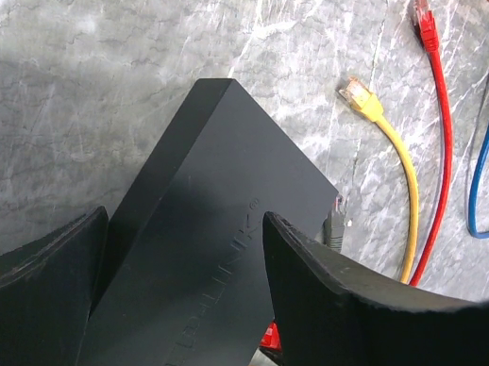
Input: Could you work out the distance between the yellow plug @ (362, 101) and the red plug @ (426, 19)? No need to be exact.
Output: It's about 0.09m.
